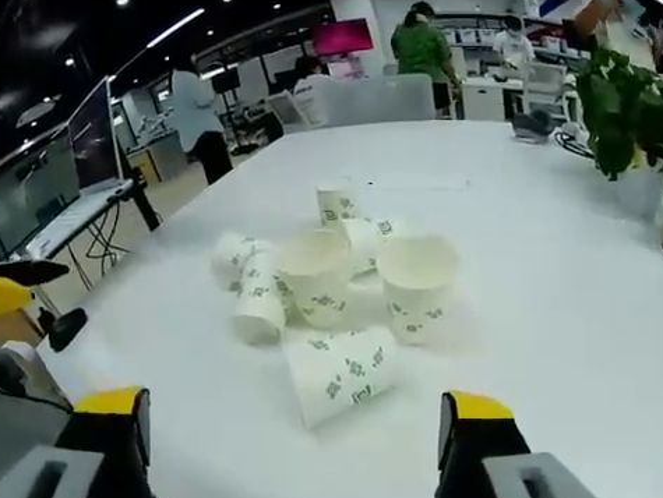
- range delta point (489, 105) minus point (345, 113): 0.97 metres
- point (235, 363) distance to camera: 0.28 metres
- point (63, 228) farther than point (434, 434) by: 0.23 metres
